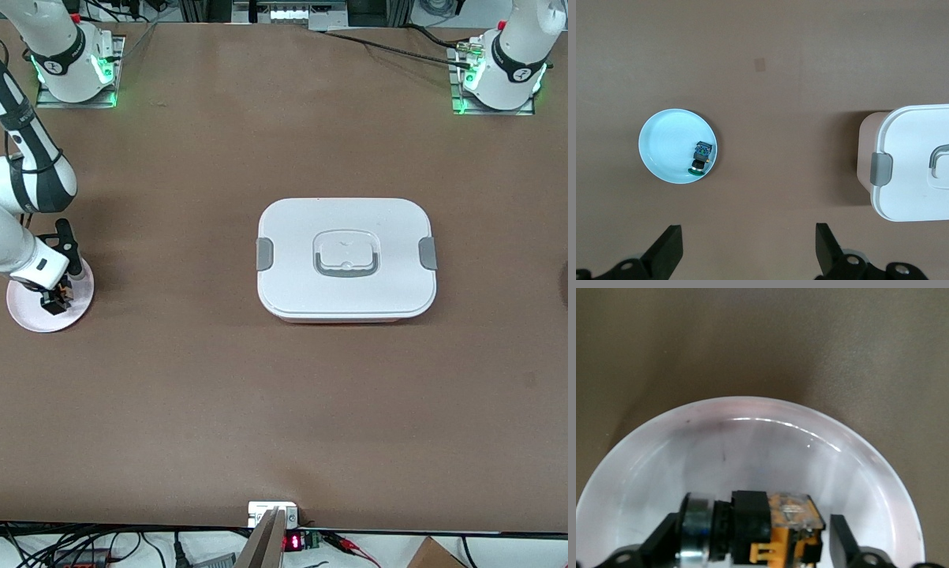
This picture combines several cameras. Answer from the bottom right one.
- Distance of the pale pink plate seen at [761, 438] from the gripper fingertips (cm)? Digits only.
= 5.1
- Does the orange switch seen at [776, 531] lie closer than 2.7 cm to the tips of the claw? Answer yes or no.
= No.
